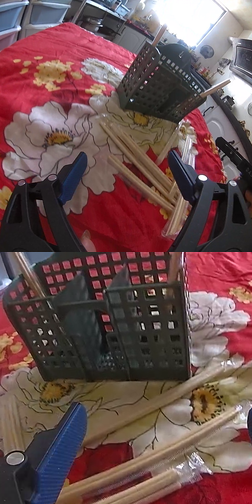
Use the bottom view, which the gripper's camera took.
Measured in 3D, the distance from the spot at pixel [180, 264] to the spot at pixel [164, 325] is 55 mm.
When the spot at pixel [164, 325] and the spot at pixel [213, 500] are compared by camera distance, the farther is the spot at pixel [164, 325].
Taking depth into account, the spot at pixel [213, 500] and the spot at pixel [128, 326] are 152 mm apart.
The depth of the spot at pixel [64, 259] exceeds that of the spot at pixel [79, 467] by 50 mm.
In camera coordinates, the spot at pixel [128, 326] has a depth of 210 mm.
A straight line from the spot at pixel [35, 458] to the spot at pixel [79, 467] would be 123 mm long.
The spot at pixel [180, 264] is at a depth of 161 mm.
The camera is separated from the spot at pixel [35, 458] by 87 mm.
